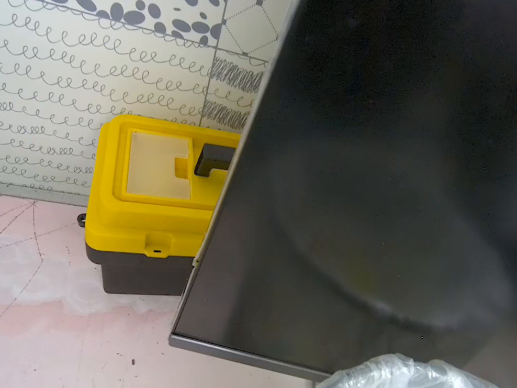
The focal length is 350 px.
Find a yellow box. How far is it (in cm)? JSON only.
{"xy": [135, 221], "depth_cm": 36.8}
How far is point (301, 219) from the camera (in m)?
0.177
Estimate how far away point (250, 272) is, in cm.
21.1
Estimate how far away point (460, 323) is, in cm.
23.1
